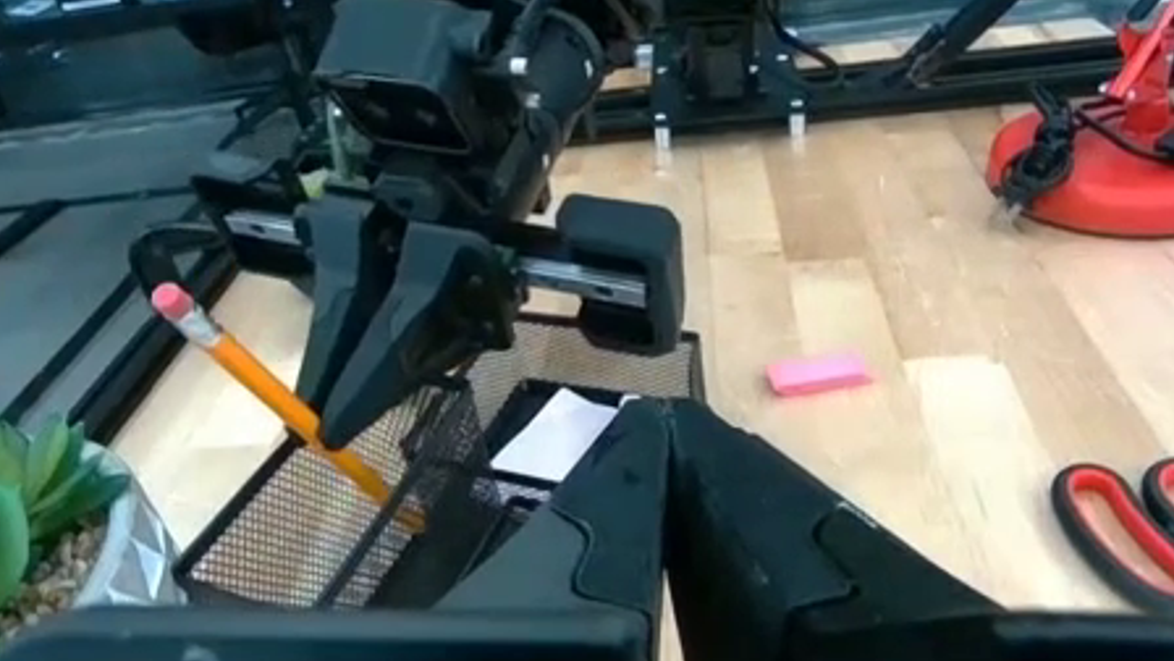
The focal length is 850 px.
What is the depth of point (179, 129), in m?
3.33
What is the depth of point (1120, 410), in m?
0.38
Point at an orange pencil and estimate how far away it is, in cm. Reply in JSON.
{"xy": [294, 407], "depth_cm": 26.2}
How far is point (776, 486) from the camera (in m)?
0.08
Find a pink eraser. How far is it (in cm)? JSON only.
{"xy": [808, 373], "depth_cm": 42.2}
